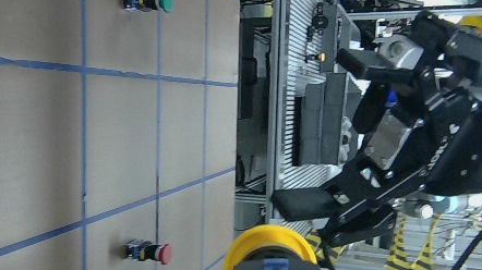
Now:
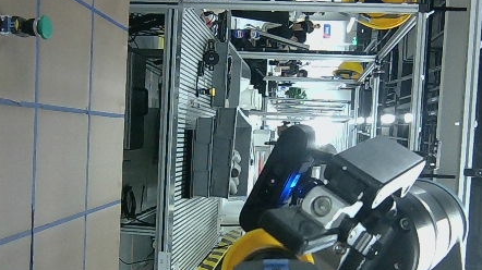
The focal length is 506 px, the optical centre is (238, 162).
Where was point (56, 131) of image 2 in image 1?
[176, 101]
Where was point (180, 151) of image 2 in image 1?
[290, 119]
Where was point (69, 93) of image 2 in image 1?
[186, 64]
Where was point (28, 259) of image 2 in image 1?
[154, 222]
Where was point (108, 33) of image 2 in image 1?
[221, 3]
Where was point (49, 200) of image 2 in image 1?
[171, 168]
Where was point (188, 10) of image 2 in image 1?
out of view
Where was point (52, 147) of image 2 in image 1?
[173, 117]
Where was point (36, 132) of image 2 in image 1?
[159, 103]
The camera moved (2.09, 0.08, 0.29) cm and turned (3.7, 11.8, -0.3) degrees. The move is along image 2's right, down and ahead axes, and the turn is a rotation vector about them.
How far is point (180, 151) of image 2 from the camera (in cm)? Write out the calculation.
In image 1: (290, 119)
Lens distortion: small
Corrected for the turn = (290, 119) rotated by (-3.7, -11.8, 0.3) degrees = (186, 152)
Shift in x = 186 - 180 = 6 px, too small to triangulate
Depth ≈ 211.4 cm
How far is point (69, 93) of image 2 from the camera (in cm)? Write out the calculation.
In image 1: (186, 64)
Lens distortion: small
Corrected for the turn = (186, 64) rotated by (-3.7, -11.8, 0.3) degrees = (78, 94)
Shift in x = 78 - 69 = 9 px, too small to triangulate
Depth ≈ 107.5 cm
